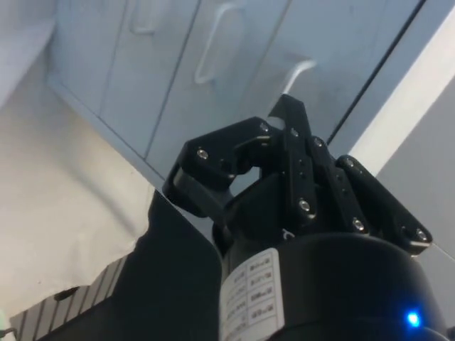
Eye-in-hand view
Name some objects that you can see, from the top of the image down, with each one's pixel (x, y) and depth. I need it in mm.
- gray drawer cabinet: [153, 33], 392 mm
- gray drawer cabinet: [85, 38], 450 mm
- gray drawer cabinet: [228, 41], 346 mm
- gray drawer cabinet: [323, 54], 301 mm

